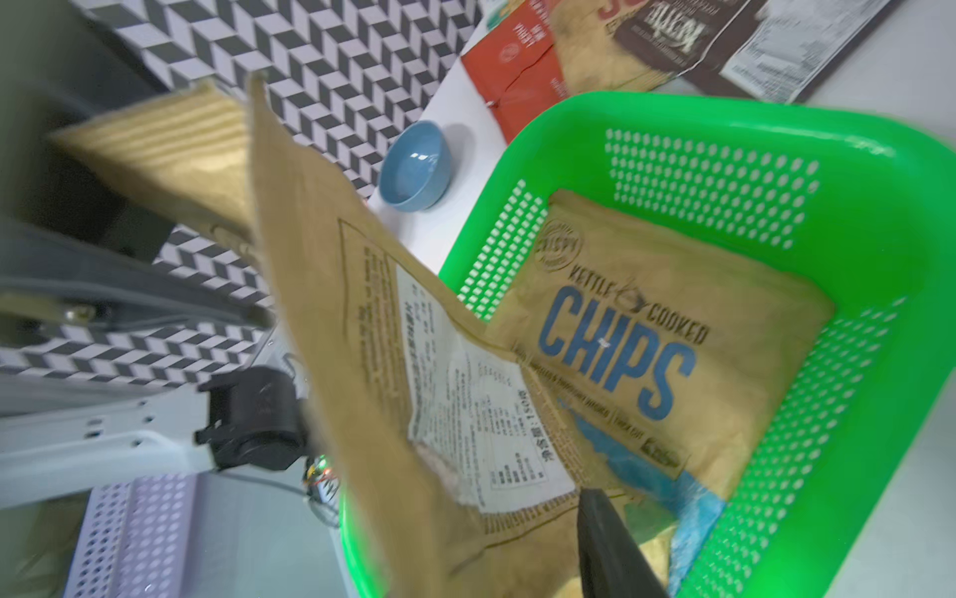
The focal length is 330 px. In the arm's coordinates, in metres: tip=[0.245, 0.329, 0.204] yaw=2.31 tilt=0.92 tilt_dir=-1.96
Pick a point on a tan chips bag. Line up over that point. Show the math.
Tan chips bag: pixel (662, 331)
Going straight down, the gripper lands at: (628, 468)
Error right in the image ~ 0.033 m
Error up in the image ~ 0.082 m
Image right, in the arm's axes = (cos(yaw), sin(yaw)) = (cos(2.31), sin(2.31)) = (-0.674, 0.739)
Image up, in the arm's axes = (-sin(yaw), cos(yaw)) = (-0.739, -0.674)
Move = error right * image right + error up * image up = 0.033 * (-0.674, 0.739) + 0.082 * (-0.739, -0.674) = (-0.083, -0.031) m
New position = tip + move = (0.245, 0.329) + (-0.083, -0.031) = (0.162, 0.298) m
Length of the move = sqrt((-0.083)**2 + (-0.031)**2) = 0.089 m
Lined up before moving (within 0.02 m)? 0.089 >= 0.02, so no
